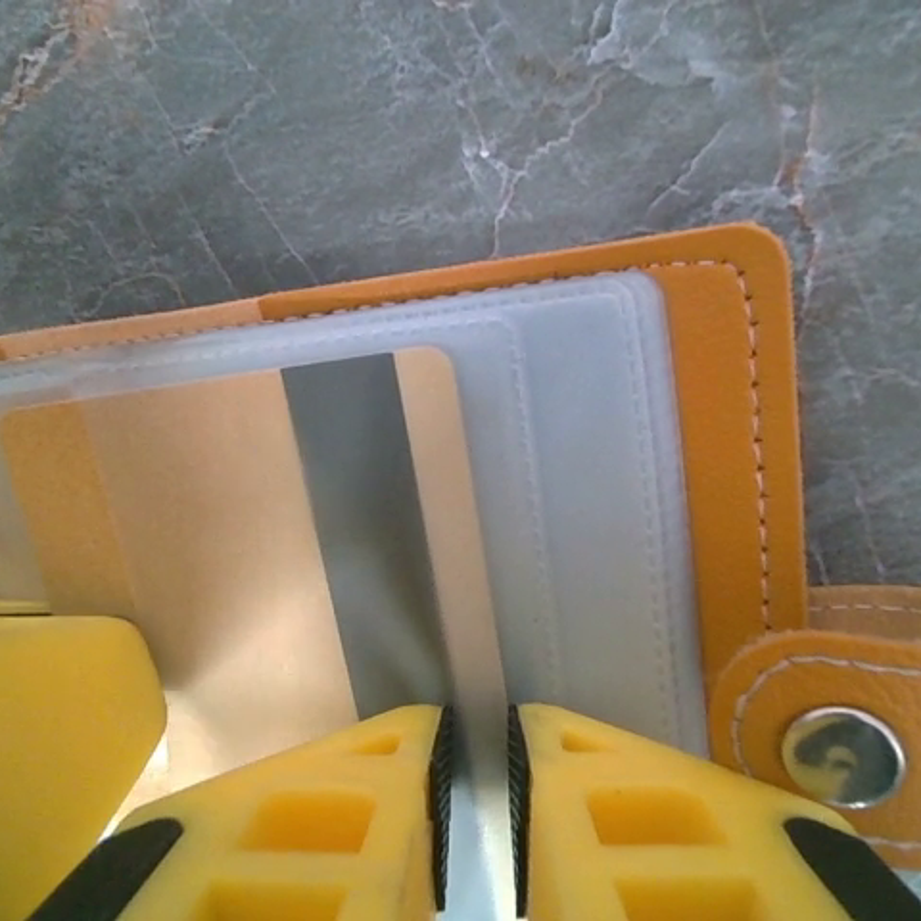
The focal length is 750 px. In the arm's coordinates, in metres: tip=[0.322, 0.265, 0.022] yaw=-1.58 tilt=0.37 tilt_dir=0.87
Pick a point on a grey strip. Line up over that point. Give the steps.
Grey strip: at (338, 520)
Going straight down, the gripper lands at: (482, 736)
Offset right in the picture ≈ -0.015 m
Offset up in the picture ≈ 0.029 m
Picture right, in the arm's axes = (cos(yaw), sin(yaw)) = (cos(-1.58), sin(-1.58)) = (-0.009, -1.000)
Picture up, in the arm's axes = (-sin(yaw), cos(yaw)) = (1.000, -0.009)
Move = offset right × picture right + offset up × picture up = -0.015 × (-0.009, -1.000) + 0.029 × (1.000, -0.009) = (0.029, 0.015) m
New position = tip + move = (0.322, 0.265) + (0.029, 0.015) = (0.351, 0.280) m
Length of the move = √(0.029² + 0.015²) = 0.033 m
Lined up to begin with (within 0.02 m)? 0.033 ≥ 0.02, so no
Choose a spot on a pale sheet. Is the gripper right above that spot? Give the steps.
Pale sheet: at (442, 538)
Going straight down, the gripper lands at: (482, 736)
Offset right in the picture ≈ -0.002 m
Offset up in the picture ≈ 0.028 m
Picture right, in the arm's axes = (cos(yaw), sin(yaw)) = (cos(-1.58), sin(-1.58)) = (-0.009, -1.000)
Picture up, in the arm's axes = (-sin(yaw), cos(yaw)) = (1.000, -0.009)
Move = offset right × picture right + offset up × picture up = -0.002 × (-0.009, -1.000) + 0.028 × (1.000, -0.009) = (0.028, 0.002) m
New position = tip + move = (0.322, 0.265) + (0.028, 0.002) = (0.350, 0.267) m
Length of the move = √(0.028² + 0.002²) = 0.028 m
Lined up (within 0.02 m)? 0.028 ≥ 0.02, so no
